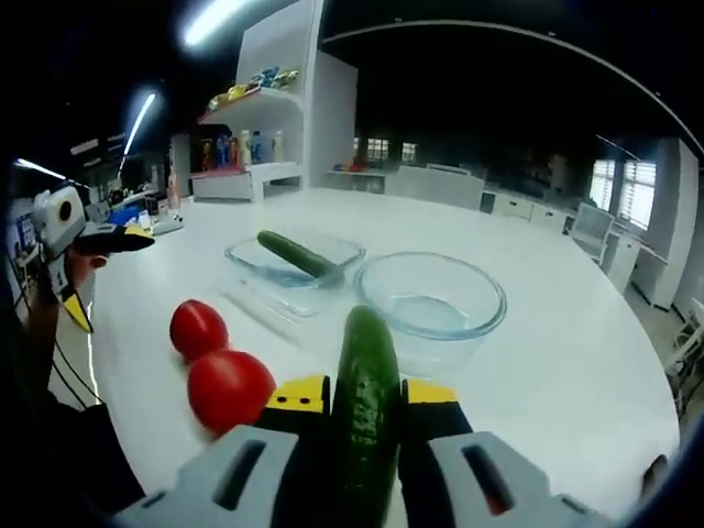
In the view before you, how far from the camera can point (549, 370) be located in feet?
0.61

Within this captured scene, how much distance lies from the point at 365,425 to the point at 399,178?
3.911ft

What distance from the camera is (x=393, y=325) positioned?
183 millimetres

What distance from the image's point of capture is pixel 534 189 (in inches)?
106.25

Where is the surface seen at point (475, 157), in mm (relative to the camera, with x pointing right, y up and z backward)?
(1681, 1618, -2936)

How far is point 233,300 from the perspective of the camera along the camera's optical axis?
29.7 centimetres

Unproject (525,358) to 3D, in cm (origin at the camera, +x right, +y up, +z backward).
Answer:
(19.2, -11.1, -21.1)

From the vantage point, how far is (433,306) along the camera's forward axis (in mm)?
307

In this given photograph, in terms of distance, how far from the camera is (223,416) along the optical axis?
10.4 centimetres

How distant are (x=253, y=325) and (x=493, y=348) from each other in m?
0.29

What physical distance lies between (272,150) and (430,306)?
1.20 meters

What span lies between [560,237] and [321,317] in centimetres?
103.4

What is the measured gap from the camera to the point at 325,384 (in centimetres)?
9.3

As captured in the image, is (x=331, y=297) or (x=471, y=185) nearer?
(x=331, y=297)

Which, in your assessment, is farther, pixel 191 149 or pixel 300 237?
pixel 191 149

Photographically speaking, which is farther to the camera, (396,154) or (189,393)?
(396,154)

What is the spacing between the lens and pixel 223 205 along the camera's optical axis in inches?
36.74

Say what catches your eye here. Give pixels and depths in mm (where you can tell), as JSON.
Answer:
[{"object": "round glass bowl", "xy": [431, 300]}, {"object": "cucumber", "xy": [366, 385], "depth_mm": 96}, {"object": "rectangular glass container", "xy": [293, 267]}, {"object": "white shelf", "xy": [270, 105], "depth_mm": 910}]
